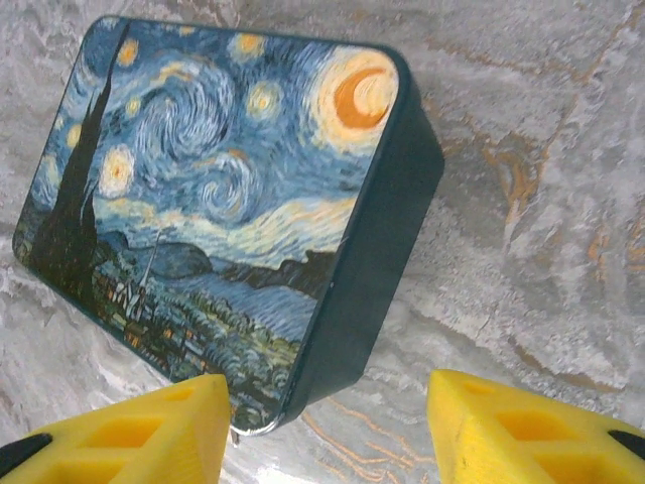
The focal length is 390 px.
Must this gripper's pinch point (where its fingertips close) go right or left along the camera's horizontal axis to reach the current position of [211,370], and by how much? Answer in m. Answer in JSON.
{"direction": "left", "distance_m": 0.038}

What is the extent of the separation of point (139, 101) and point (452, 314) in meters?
0.16

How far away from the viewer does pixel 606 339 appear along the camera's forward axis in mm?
146

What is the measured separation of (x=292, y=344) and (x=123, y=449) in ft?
0.20

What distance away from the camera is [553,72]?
0.17 meters

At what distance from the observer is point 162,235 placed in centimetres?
14.9

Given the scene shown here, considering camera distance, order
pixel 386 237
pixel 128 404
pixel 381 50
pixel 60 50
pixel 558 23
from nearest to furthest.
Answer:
pixel 128 404 → pixel 381 50 → pixel 386 237 → pixel 558 23 → pixel 60 50

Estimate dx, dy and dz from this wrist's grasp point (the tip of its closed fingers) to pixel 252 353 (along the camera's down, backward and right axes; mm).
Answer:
(0, -30, -24)

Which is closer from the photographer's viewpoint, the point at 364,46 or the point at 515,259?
the point at 364,46

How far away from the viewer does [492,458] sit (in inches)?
2.39

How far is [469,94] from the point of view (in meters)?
0.18

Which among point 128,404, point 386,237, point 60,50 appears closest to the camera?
point 128,404

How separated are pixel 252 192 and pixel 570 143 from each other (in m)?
0.13

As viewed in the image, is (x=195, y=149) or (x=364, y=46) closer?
(x=364, y=46)

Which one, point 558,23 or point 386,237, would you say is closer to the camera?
point 386,237

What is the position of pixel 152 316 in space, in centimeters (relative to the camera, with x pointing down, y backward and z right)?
(2.7, -14.5, -6.3)

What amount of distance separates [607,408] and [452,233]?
0.09 m

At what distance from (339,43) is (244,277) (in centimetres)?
8.2

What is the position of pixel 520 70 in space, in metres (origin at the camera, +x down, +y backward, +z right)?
(-0.076, -0.173, 0.087)

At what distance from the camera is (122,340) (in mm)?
150

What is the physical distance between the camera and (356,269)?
0.13 metres

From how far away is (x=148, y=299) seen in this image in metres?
0.15

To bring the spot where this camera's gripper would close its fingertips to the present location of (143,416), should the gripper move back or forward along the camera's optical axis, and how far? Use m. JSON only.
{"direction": "back", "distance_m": 0.022}

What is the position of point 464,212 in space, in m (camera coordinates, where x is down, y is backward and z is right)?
(-0.013, -0.175, 0.062)

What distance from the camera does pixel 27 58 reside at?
0.37 metres

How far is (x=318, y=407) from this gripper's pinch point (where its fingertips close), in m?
0.11

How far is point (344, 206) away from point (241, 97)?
0.195 feet
